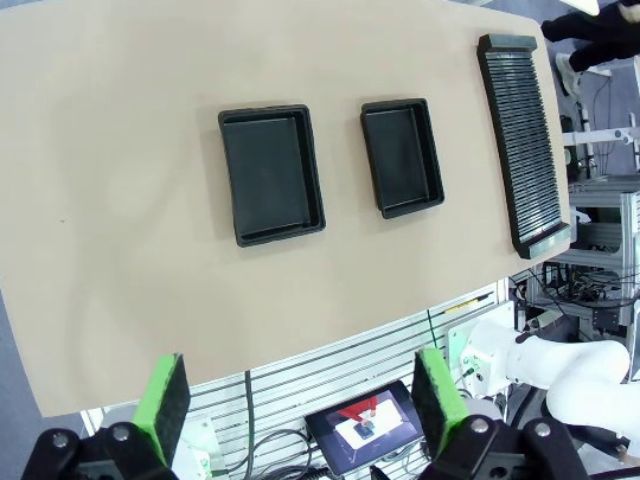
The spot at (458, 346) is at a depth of 100.0 cm.
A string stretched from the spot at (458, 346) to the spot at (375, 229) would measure 47.2 cm.
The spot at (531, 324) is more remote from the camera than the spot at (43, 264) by 171.5 cm.
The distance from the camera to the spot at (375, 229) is 71.5 cm.
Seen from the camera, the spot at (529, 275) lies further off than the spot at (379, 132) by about 136.5 cm.
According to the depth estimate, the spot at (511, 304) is 108.0 cm from the camera.
